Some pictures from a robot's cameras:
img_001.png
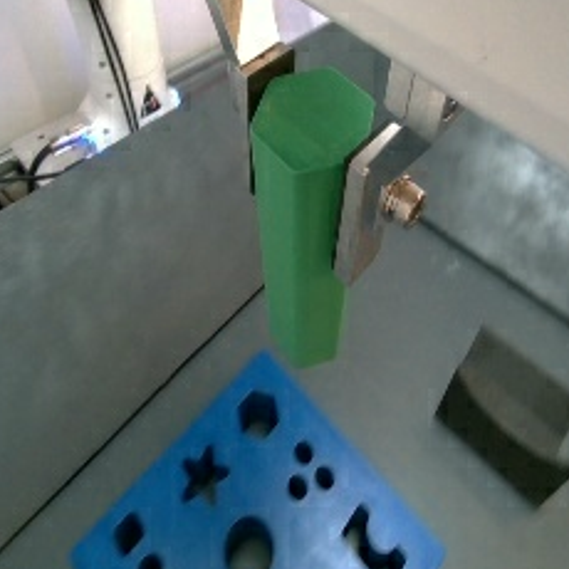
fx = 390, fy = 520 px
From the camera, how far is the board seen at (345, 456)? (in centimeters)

37.2 cm

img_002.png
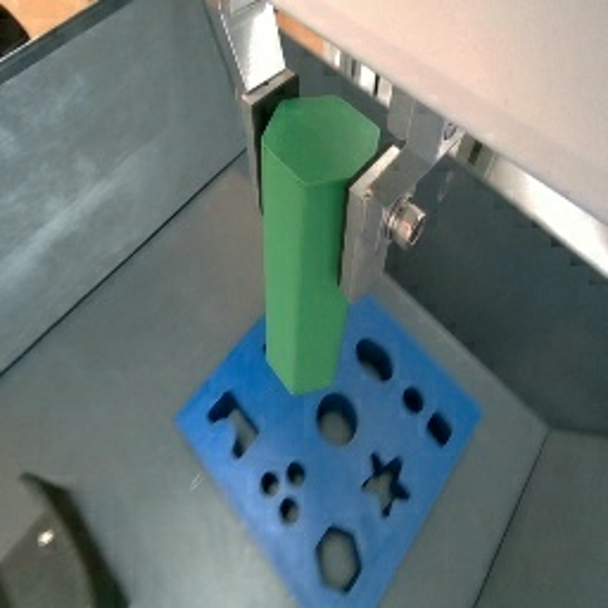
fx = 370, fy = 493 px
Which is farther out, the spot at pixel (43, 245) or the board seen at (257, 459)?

the spot at pixel (43, 245)

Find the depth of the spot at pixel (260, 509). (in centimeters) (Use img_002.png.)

35.1 cm

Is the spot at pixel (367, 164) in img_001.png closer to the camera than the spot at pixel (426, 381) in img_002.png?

yes

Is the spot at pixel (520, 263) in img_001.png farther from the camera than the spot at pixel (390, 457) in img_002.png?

yes

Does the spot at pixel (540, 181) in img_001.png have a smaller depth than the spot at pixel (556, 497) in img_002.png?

no

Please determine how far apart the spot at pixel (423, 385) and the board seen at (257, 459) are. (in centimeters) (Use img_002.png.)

18.4 cm

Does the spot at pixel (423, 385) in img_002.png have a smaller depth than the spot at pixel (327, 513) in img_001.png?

no

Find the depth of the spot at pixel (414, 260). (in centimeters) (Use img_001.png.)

58.8 cm

